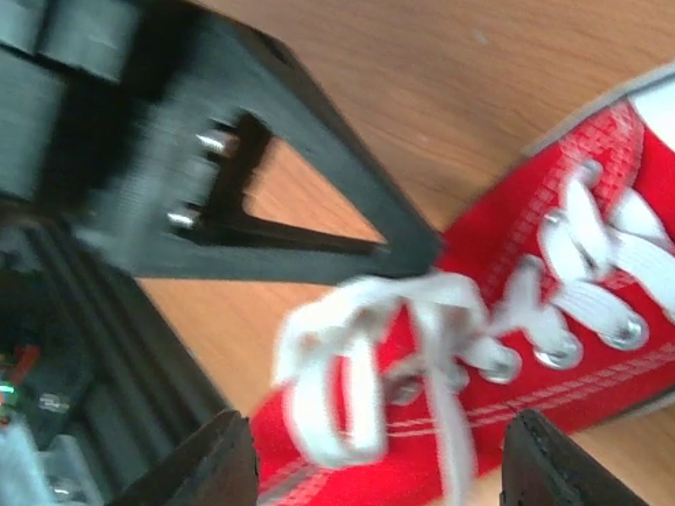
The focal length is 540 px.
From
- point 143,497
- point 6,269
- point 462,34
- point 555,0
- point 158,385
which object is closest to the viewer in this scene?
point 143,497

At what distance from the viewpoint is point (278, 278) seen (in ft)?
0.455

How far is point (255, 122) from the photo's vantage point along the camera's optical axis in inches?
5.47

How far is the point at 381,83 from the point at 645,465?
7.55 inches

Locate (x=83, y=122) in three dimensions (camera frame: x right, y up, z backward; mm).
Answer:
(-54, 28, -117)

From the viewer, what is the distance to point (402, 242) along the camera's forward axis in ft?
0.443

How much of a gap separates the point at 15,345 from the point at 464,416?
1.094 feet

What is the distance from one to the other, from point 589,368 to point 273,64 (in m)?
0.106

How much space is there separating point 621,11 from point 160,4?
174 millimetres

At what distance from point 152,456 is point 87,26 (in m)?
0.241

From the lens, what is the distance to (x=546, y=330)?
13.2 cm

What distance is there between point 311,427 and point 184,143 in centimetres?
7.3

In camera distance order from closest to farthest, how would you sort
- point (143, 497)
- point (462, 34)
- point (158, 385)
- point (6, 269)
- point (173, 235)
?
1. point (143, 497)
2. point (173, 235)
3. point (462, 34)
4. point (158, 385)
5. point (6, 269)

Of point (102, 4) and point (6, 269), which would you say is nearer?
point (102, 4)

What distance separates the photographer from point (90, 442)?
31.7 centimetres

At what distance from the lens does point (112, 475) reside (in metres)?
0.299

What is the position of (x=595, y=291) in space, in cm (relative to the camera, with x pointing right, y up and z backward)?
(6.5, -1.0, -13.1)

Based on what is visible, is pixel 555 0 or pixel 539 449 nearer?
pixel 539 449

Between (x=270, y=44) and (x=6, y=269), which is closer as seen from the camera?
(x=270, y=44)

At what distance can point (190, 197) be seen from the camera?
13.0 cm

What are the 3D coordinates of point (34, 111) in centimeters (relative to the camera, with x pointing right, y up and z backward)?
(-6.0, 2.8, -10.9)

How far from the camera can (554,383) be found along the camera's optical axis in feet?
0.429

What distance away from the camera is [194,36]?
4.56 inches
